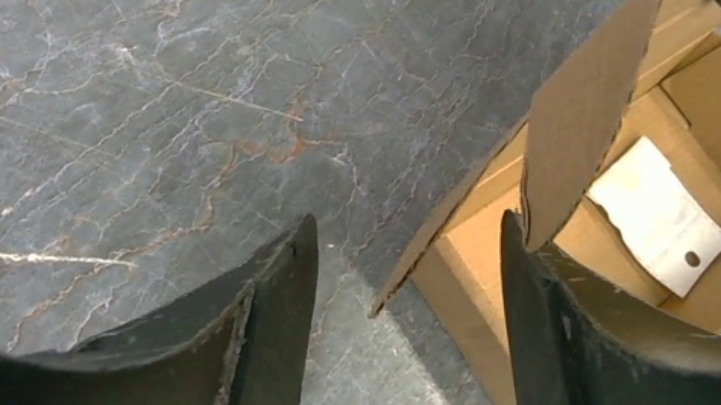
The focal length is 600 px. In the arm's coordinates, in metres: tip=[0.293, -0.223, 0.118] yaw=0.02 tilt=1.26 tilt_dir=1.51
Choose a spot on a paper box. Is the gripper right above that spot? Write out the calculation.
Paper box: at (708, 114)
Going straight down, the gripper lands at: (347, 295)
Offset right in the image ≈ 0.180 m
Offset up in the image ≈ 0.094 m
Image right, in the arm's axes = (cos(yaw), sin(yaw)) = (cos(0.02), sin(0.02)) = (1.000, 0.020)
Image up, in the arm's axes = (-sin(yaw), cos(yaw)) = (-0.020, 1.000)
Move = offset right × image right + offset up × image up = 0.180 × (1.000, 0.020) + 0.094 × (-0.020, 1.000) = (0.178, 0.098) m
Goal = tip + move = (0.293, -0.223) + (0.178, 0.098) = (0.471, -0.125) m
Distance to move = √(0.178² + 0.098²) = 0.203 m
Lined up (within 0.02 m)? 0.203 ≥ 0.02, so no
